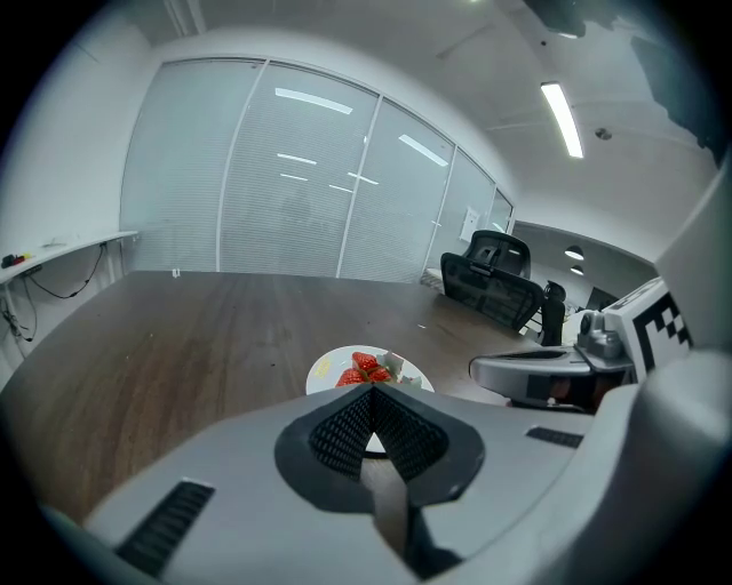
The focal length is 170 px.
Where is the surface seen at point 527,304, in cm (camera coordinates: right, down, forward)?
(61.8, 3.9, 52.8)

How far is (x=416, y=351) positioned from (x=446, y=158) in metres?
2.295

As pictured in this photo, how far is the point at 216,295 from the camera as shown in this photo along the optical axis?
0.300m

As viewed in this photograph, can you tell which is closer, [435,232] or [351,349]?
[351,349]

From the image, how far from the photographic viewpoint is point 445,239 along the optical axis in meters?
2.021

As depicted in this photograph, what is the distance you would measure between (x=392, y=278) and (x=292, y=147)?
5.241 feet

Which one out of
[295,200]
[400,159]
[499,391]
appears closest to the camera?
[499,391]

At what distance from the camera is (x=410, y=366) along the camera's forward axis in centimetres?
23.7

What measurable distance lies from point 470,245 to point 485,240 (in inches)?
4.20

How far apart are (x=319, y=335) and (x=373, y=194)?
5.200ft

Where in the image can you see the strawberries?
[364, 369]

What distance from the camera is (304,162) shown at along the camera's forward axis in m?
1.170

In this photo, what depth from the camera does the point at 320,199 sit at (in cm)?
134.2

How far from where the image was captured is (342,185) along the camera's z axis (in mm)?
1364

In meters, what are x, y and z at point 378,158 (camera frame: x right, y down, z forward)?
(0.091, -1.277, 1.365)

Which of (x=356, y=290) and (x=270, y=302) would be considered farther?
(x=356, y=290)

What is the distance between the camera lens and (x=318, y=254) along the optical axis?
1521 mm

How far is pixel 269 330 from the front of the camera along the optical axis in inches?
10.04
